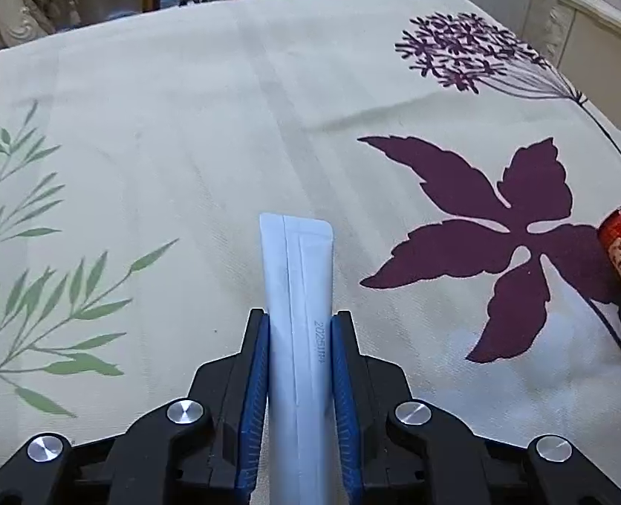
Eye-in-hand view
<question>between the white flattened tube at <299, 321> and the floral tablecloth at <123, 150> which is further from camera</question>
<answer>The floral tablecloth</answer>
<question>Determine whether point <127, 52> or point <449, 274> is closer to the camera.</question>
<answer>Point <449, 274></answer>
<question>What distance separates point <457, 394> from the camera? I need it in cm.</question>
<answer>13.6 cm</answer>
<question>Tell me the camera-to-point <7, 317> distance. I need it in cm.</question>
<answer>14.7 cm</answer>
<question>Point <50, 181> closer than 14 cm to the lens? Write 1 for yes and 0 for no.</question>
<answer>0</answer>
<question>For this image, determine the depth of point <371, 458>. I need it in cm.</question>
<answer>7.1 cm</answer>
